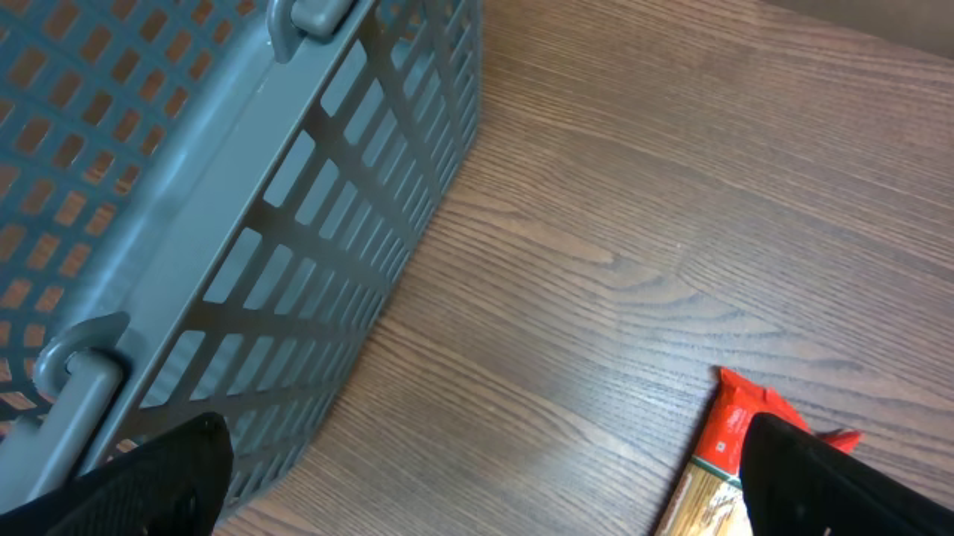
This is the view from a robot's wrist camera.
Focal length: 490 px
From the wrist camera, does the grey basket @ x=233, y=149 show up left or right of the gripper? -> left
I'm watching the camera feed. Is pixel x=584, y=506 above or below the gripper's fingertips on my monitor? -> below
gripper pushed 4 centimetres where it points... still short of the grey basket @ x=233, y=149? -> yep
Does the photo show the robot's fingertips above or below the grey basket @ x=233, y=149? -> below
